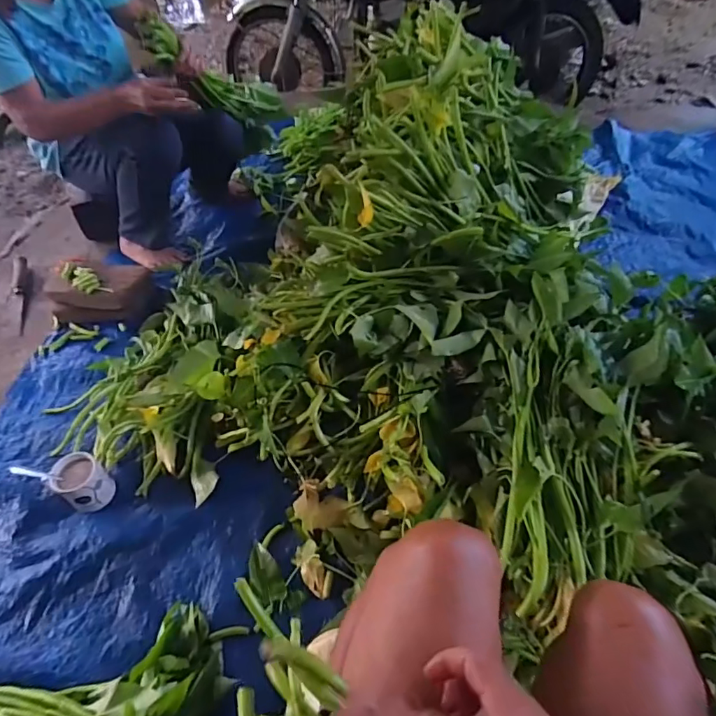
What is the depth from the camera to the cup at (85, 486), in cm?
91.4
